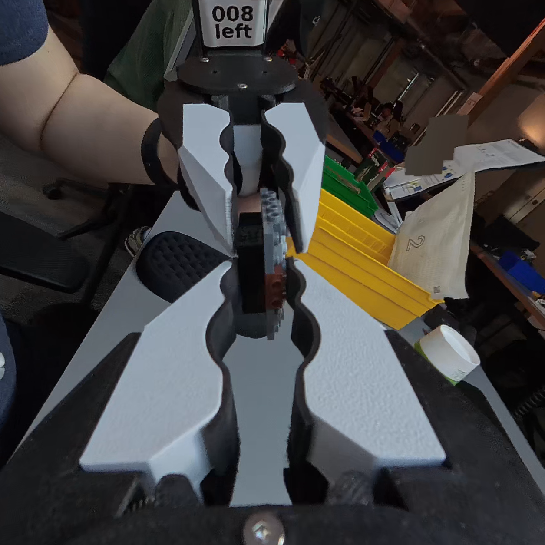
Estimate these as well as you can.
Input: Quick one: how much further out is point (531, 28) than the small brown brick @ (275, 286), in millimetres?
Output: 4405 mm, approximately.
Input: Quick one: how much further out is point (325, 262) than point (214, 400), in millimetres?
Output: 517 mm, approximately.
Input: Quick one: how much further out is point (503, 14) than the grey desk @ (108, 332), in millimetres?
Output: 4126 mm, approximately.
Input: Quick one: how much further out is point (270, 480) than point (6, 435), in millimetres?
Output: 43 mm, approximately.
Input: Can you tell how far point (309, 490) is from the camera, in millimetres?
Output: I'd say 301 mm.
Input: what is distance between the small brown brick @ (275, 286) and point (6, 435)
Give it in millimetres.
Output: ~265 mm
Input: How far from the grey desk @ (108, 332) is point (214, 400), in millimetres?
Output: 284 mm or so.
